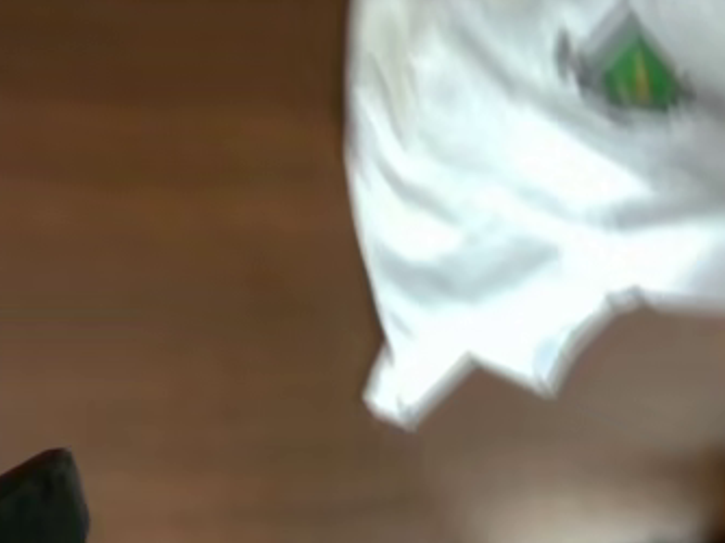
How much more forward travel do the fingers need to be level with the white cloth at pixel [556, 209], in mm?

402 mm

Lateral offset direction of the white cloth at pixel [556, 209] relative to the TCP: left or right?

right

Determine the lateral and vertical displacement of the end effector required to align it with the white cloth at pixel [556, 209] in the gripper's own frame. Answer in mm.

right 98 mm / down 137 mm

